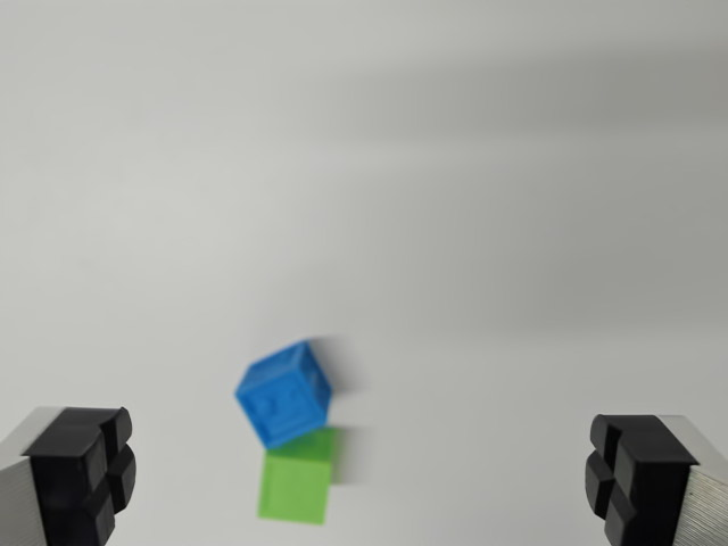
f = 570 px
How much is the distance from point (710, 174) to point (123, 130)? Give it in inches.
17.7 inches
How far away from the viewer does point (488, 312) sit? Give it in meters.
0.472 meters
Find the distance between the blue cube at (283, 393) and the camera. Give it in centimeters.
43.7 centimeters
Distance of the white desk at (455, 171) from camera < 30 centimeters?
no
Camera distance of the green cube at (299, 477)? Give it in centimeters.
45.1 centimeters
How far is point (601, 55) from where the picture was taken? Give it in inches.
16.7 inches
